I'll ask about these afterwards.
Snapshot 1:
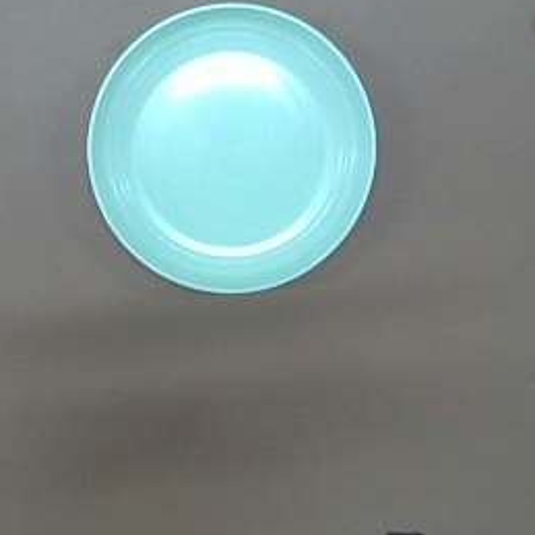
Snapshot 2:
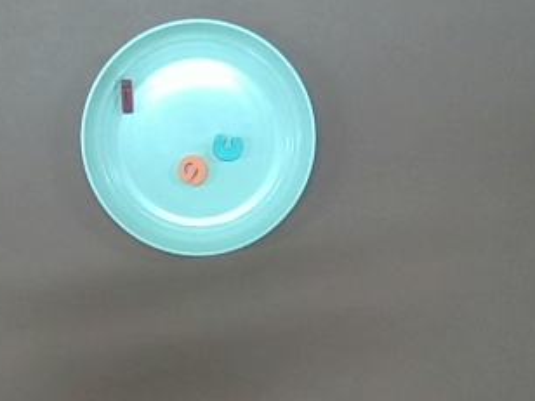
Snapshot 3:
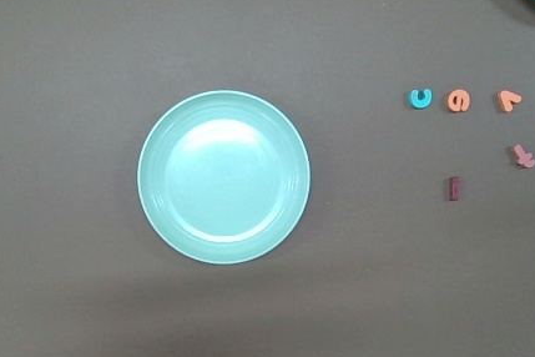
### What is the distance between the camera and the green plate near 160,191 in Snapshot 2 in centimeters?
The distance from the camera to the green plate near 160,191 in Snapshot 2 comes out to 59.1 centimeters.

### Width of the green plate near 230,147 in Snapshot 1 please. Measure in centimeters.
Side to side, the width of the green plate near 230,147 in Snapshot 1 is about 20.0 centimeters.

